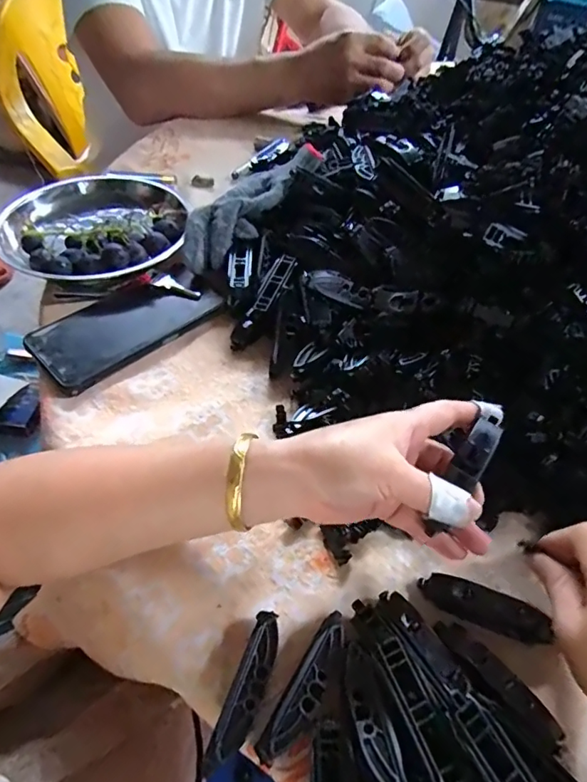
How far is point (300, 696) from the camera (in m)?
0.27
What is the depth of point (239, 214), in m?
0.47
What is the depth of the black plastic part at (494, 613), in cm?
31.1
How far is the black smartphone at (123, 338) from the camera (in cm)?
44.3
